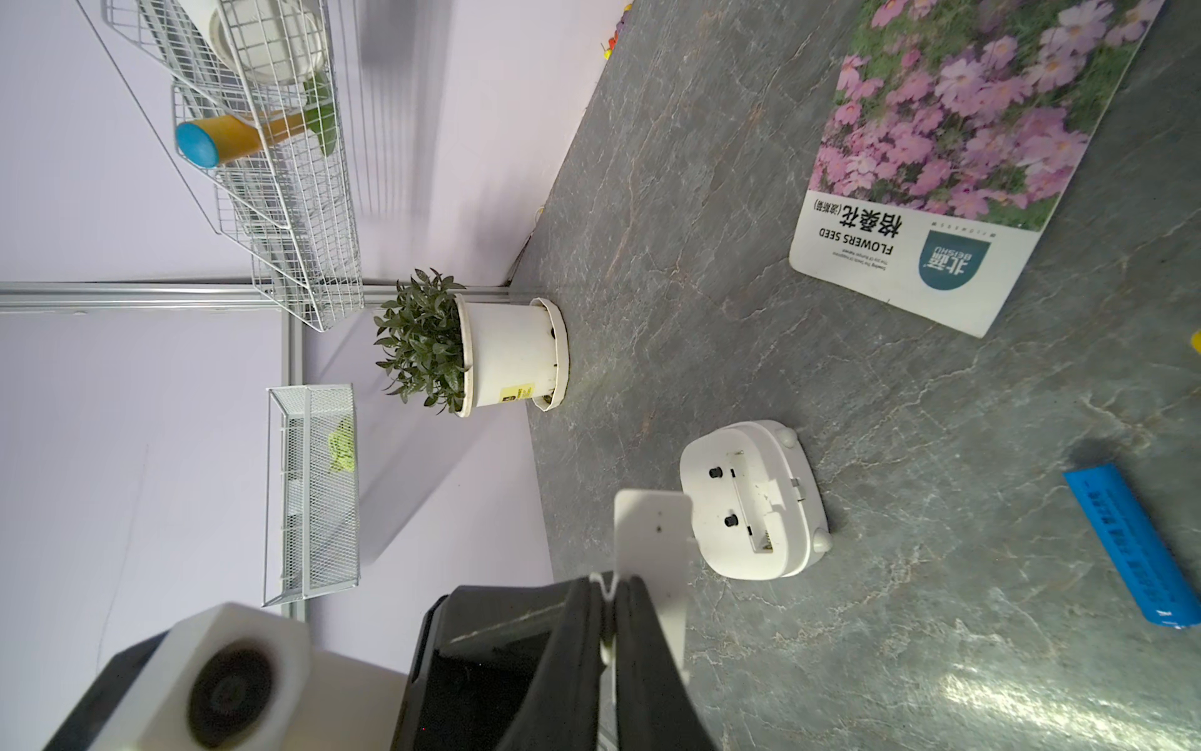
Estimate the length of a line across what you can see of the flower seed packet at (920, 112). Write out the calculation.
True span ≈ 11.9 cm
Edges: (837, 81), (1075, 171)
Span in pixels = √((1075 - 837)² + (171 - 81)²) = 254 px
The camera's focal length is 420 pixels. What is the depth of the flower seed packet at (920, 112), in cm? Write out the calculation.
Depth = focal length × true span / span in pixels = 420 × 11.9 / 254 = 19.7 cm
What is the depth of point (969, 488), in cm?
19.3
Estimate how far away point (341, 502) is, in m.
0.59
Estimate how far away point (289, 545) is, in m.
0.60
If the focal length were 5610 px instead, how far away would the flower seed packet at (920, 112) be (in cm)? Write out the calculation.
Depth = focal length × true span / span in pixels = 5610 × 11.9 / 254 = 262.8 cm
